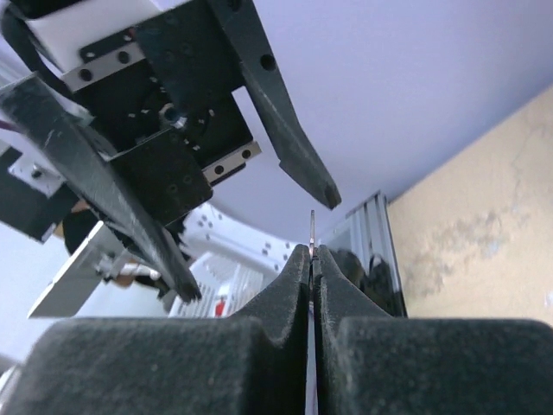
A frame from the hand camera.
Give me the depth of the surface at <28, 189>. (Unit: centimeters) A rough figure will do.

114

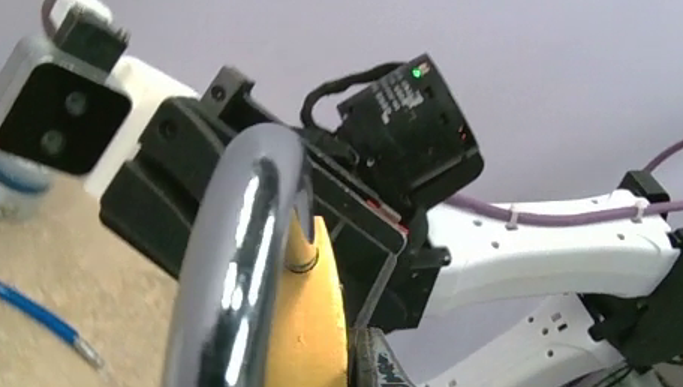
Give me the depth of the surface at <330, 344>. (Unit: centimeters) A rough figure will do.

10

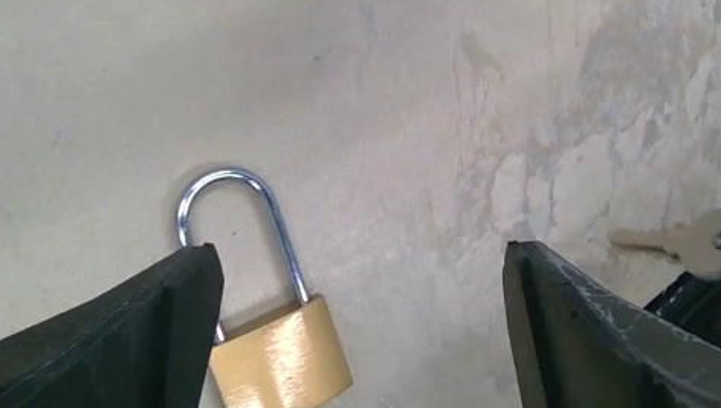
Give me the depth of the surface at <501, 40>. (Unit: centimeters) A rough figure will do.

36

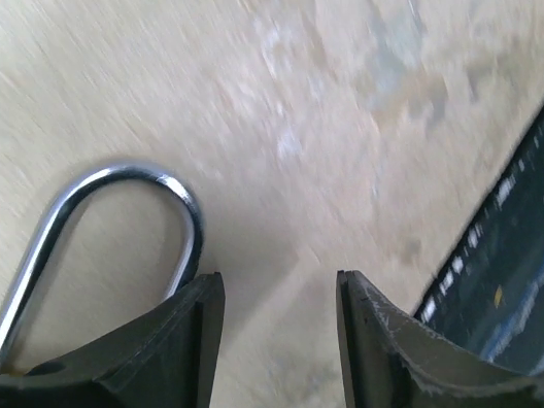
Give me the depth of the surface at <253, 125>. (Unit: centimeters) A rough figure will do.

15

